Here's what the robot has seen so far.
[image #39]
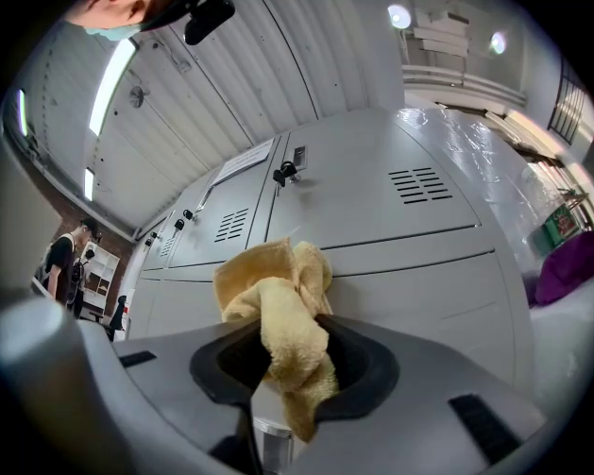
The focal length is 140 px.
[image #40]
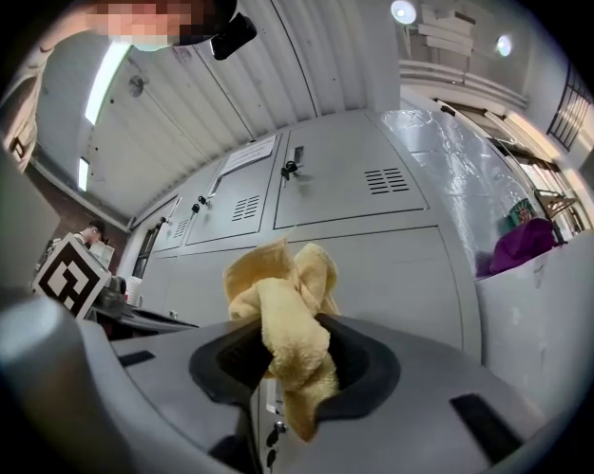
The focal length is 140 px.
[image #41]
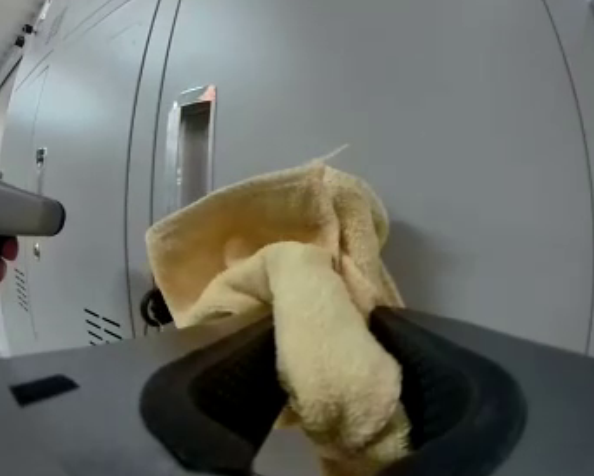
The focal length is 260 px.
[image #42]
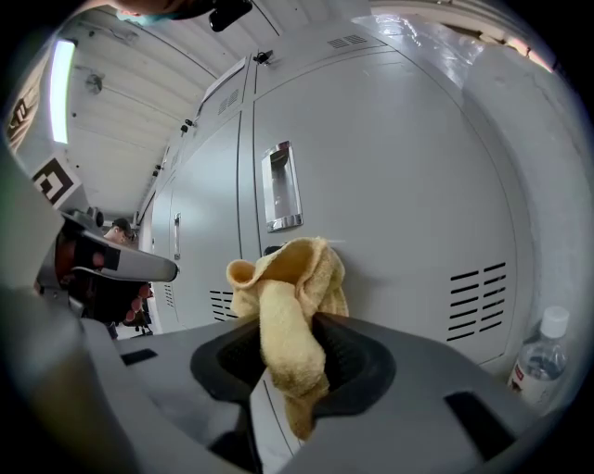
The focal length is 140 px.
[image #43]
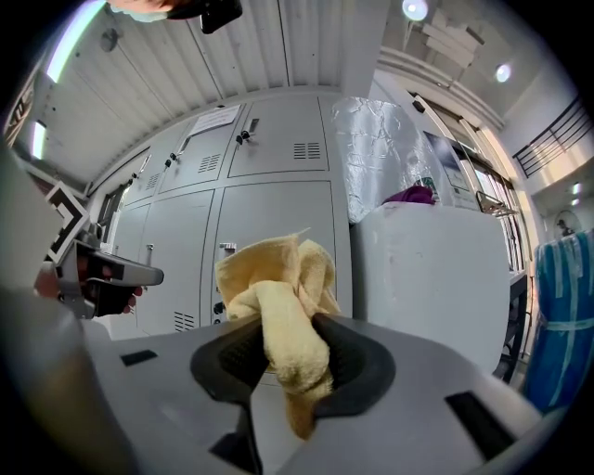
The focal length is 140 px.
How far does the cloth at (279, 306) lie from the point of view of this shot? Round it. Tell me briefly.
It's 9 centimeters away.
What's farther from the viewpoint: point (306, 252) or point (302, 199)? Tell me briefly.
Point (302, 199), by depth.
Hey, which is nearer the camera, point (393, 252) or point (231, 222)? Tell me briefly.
Pretty sure it's point (393, 252).
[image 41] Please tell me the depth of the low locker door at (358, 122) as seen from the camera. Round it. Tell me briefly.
Around 12 centimeters.
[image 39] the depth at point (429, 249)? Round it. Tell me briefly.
Around 10 centimeters.
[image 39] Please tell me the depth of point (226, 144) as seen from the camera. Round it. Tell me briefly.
132 centimeters, roughly.
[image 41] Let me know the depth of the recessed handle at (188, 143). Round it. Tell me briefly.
Looks like 16 centimeters.
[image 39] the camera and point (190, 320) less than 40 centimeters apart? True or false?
true
